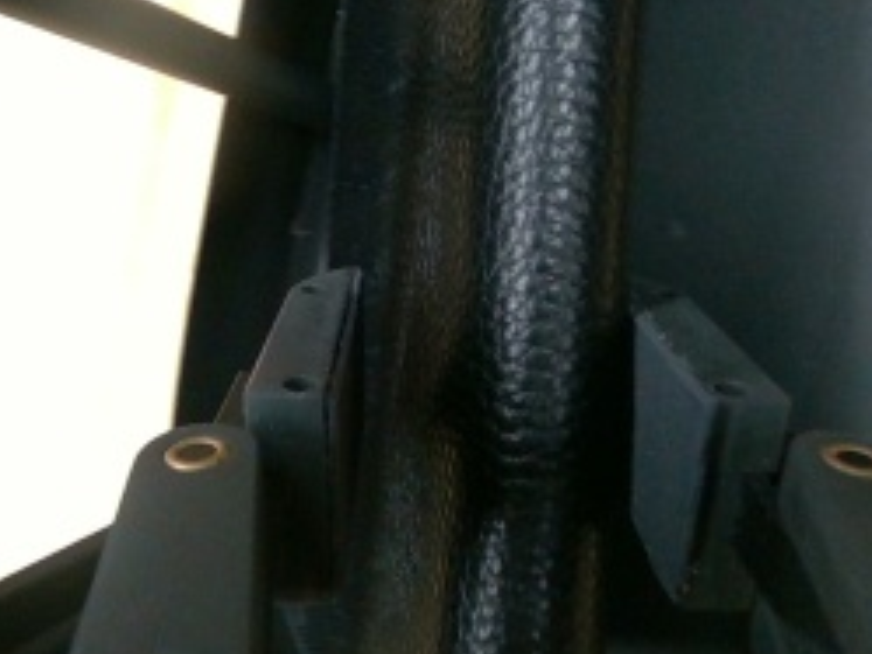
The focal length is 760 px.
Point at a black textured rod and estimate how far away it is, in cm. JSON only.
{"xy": [485, 106], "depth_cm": 9.2}
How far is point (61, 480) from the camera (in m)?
0.254
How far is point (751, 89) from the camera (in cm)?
13.7
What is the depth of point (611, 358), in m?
0.090
